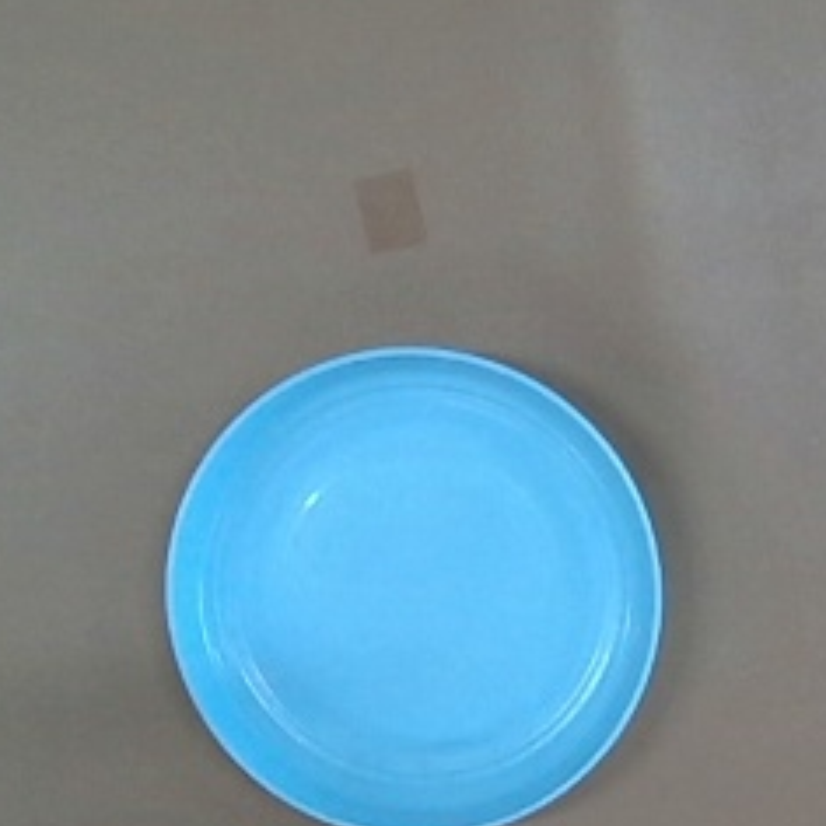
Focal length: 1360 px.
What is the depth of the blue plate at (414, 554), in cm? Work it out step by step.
Actual size ≈ 19.8 cm
Edge pixels: (166, 595), (659, 595)
Apparent size = 659 − 166 = 493 px
Distance from the camera = focal length × actual size ÷ apparent size = 1360 × 19.8 ÷ 493 = 54.6 cm
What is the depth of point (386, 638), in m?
0.562
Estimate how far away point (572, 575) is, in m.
0.556
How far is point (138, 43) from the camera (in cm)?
53.7
